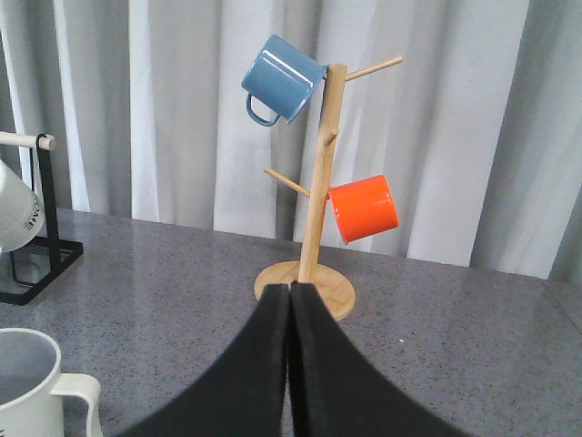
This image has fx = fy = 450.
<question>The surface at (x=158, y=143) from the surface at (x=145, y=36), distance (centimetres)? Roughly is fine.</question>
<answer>That's roughly 15 centimetres.</answer>
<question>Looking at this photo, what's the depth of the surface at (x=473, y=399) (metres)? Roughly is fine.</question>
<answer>Around 0.45 metres.</answer>
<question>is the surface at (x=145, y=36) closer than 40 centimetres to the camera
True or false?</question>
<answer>False.</answer>
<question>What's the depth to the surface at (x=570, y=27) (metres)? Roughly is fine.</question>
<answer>Close to 0.56 metres.</answer>
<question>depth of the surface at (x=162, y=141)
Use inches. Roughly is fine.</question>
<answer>Maybe 27 inches.</answer>
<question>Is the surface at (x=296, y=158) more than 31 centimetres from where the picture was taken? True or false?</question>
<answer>True.</answer>
